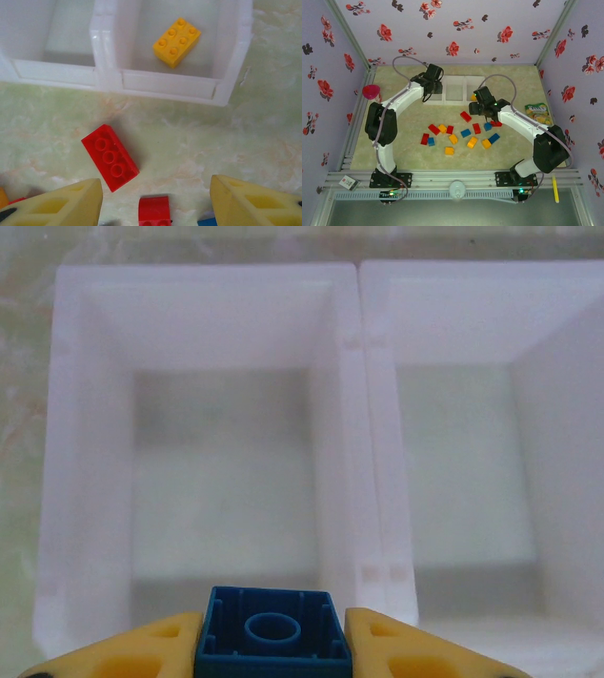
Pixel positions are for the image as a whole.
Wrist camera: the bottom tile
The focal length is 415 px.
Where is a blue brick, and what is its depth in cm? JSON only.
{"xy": [271, 658], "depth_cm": 6.5}
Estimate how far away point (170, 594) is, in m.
0.215
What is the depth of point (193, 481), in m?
0.226
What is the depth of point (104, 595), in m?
0.176
